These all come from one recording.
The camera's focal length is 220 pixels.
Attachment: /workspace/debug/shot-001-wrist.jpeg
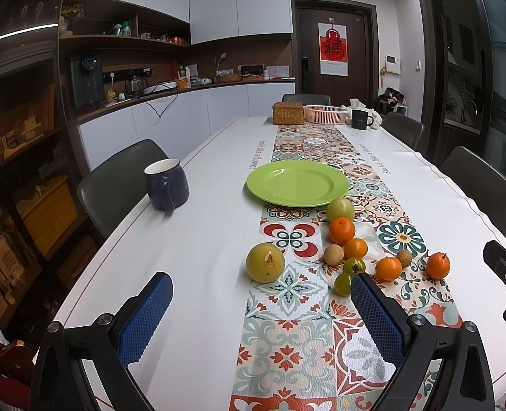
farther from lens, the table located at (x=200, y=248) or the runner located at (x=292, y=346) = the table
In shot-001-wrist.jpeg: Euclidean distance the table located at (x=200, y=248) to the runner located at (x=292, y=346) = 20.1 cm
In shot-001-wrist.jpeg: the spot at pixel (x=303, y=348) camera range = 18.2 cm
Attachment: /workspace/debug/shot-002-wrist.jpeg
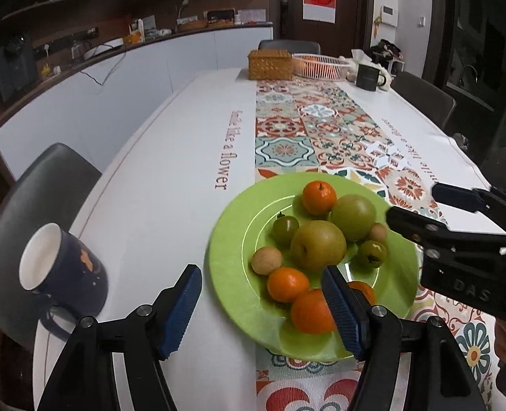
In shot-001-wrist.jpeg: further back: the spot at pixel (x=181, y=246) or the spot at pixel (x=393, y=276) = the spot at pixel (x=181, y=246)
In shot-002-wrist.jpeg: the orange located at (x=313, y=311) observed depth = 13.5 cm
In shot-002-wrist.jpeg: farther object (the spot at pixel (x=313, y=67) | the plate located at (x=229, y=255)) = the spot at pixel (x=313, y=67)
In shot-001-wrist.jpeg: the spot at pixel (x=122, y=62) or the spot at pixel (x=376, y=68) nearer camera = the spot at pixel (x=122, y=62)
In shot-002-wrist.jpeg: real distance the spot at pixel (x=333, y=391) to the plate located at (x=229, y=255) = 16.1 cm
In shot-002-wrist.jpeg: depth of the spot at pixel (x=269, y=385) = 13.2 cm
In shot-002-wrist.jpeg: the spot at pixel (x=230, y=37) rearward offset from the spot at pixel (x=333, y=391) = 122.3 cm
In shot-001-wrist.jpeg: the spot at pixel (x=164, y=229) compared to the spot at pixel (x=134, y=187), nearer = the spot at pixel (x=164, y=229)
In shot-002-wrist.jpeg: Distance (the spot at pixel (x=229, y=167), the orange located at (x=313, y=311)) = 24.4 cm
